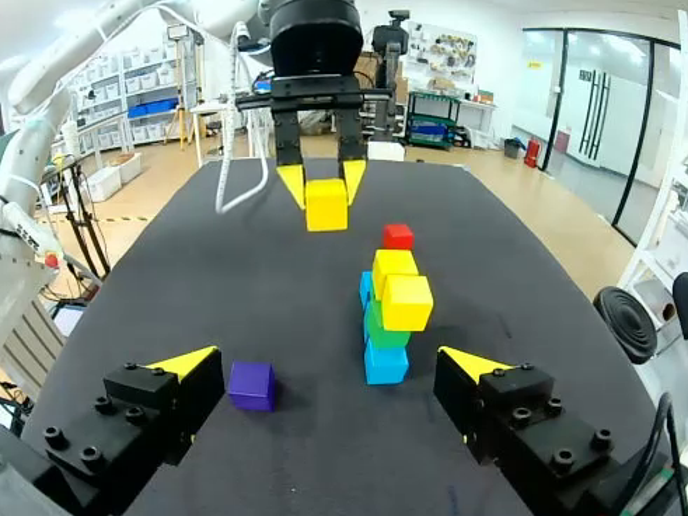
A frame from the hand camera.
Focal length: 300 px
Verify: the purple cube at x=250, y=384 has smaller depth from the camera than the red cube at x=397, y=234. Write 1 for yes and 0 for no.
1
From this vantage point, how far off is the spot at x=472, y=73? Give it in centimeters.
365.7 centimeters.
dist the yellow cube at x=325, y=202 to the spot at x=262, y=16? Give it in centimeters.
20.7 centimeters.
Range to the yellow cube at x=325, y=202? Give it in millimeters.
221 millimeters.
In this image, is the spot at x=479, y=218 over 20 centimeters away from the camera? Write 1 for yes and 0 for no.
1
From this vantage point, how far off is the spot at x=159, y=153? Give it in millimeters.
3253 millimeters.
